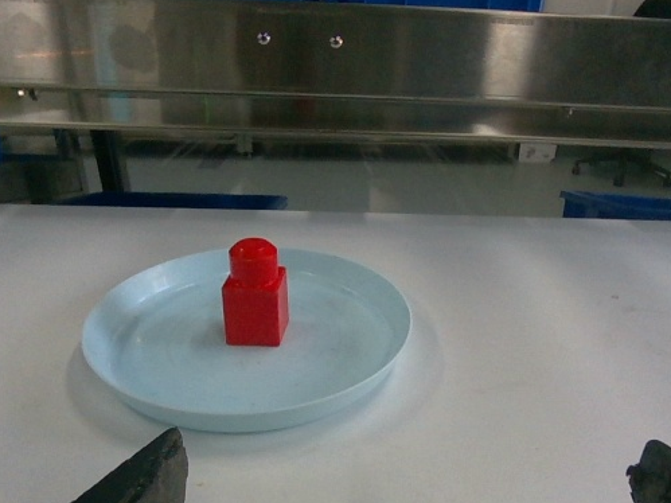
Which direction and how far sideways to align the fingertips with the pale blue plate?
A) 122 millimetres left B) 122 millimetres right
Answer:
A) 122 millimetres left
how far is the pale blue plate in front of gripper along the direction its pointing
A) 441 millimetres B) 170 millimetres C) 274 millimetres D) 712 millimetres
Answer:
B) 170 millimetres
